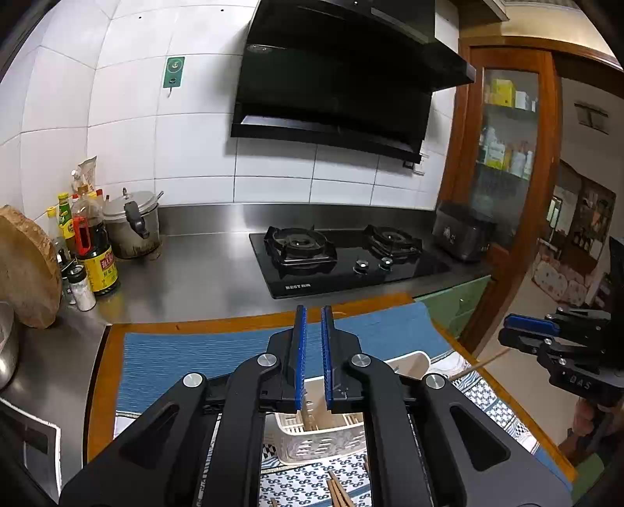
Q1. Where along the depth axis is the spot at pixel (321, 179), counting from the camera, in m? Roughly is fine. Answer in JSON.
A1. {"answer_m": 1.01}

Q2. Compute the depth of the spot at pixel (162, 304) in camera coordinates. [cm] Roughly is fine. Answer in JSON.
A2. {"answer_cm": 49}

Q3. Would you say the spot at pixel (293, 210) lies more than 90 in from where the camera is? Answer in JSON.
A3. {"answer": false}

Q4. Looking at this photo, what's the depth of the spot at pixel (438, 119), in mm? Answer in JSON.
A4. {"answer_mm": 1071}

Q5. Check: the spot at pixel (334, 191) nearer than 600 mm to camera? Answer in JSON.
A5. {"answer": false}

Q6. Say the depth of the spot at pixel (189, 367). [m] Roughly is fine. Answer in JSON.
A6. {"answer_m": 0.34}

